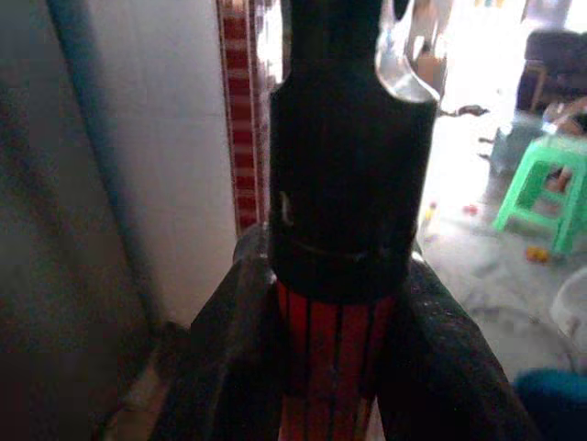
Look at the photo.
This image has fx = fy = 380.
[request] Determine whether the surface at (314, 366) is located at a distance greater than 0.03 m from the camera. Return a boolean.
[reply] true
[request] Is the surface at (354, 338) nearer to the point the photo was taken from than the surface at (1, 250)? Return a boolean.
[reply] true
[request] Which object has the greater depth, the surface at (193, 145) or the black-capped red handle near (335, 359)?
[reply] the surface at (193, 145)
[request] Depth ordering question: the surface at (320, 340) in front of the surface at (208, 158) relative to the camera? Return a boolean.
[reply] true
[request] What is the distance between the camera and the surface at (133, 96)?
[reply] 0.761 m
